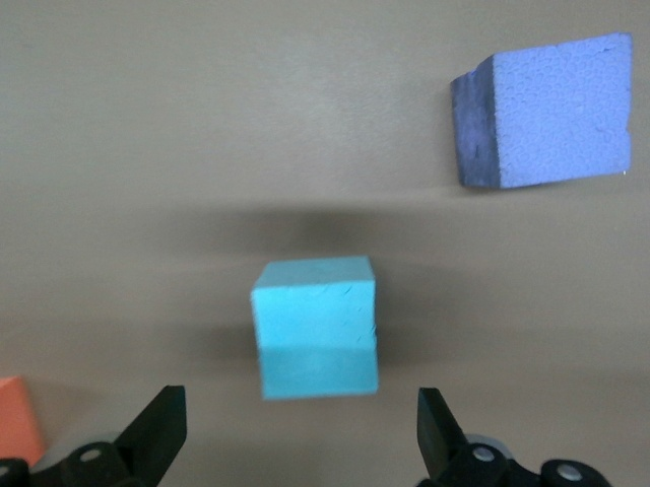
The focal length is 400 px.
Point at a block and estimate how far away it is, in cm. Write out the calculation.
Pixel: (317, 326)
Edge pixels: (255, 331), (374, 324)
Apparent span = sqrt((374 - 255)^2 + (331 - 324)^2) = 119 px
True span: about 5.9 cm
Distance = focal length * true span / apparent span = 400 * 5.9 / 119 = 19.8 cm
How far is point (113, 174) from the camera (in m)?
0.235
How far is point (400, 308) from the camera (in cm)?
25.2
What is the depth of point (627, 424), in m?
0.268
